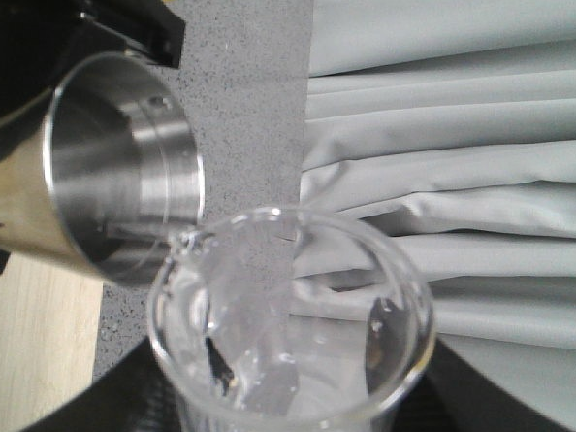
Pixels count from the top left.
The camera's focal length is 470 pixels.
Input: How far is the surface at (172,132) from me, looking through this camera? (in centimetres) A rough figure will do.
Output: Looks like 13 cm.
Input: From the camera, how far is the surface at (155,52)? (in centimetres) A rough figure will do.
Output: I'd say 17 cm.
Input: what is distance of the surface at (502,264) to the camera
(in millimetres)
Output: Its depth is about 461 mm.
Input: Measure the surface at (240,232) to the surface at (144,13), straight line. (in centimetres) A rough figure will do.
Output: About 9 cm.
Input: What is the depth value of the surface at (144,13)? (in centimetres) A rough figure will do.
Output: I'd estimate 15 cm.
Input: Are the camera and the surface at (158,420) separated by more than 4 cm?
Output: yes
